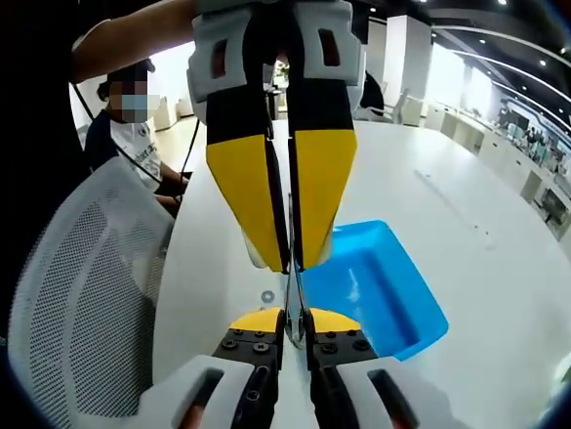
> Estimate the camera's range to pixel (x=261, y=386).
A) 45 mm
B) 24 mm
A
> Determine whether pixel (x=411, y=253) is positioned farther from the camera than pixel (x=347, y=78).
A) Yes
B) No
A
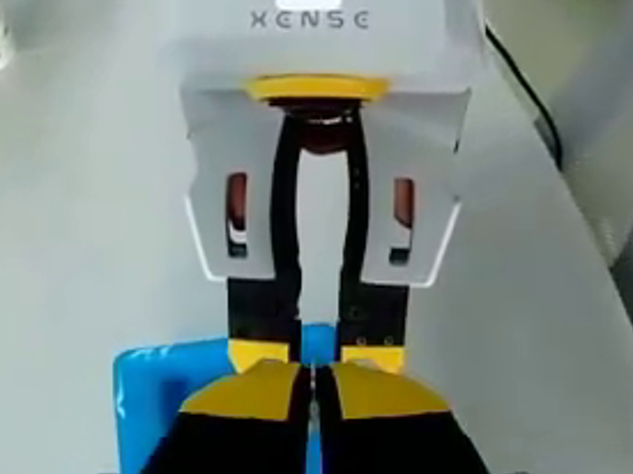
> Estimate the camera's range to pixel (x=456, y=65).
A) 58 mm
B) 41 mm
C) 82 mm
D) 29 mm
C
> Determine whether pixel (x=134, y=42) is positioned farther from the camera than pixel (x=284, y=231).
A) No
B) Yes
B
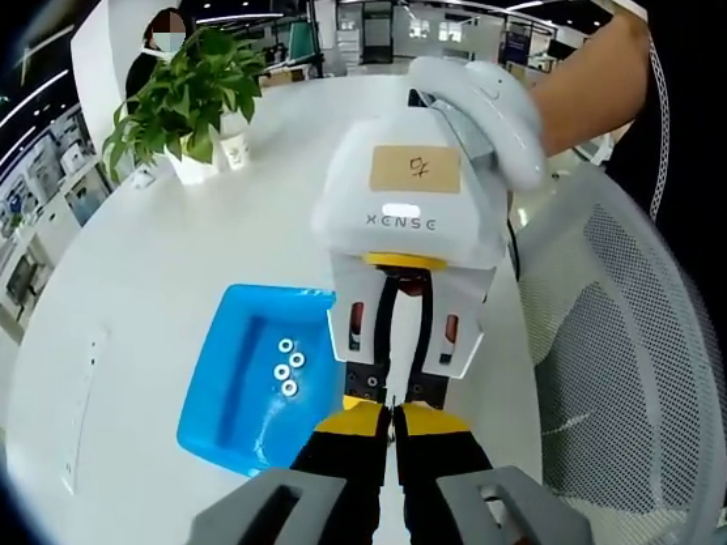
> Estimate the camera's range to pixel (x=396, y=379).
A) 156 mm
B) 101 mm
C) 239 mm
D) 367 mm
C
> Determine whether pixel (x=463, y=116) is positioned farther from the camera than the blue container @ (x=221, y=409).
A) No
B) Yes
A
